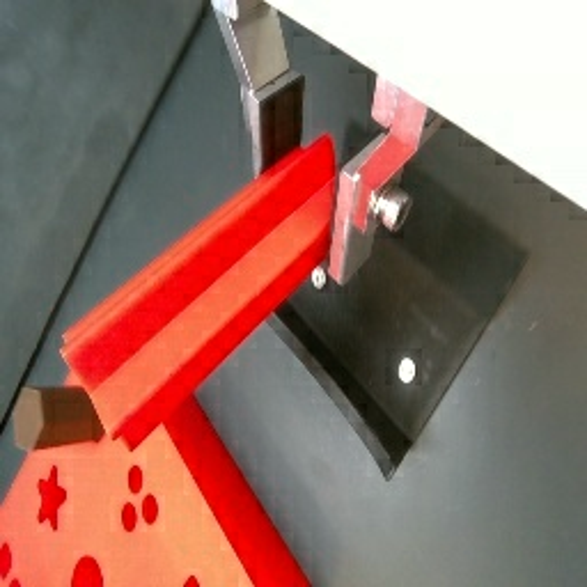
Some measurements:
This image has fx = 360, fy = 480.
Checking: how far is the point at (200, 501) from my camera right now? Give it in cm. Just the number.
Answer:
22.8
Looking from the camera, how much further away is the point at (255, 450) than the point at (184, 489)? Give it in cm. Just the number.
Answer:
3.7
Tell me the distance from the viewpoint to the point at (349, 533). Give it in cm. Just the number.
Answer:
23.5
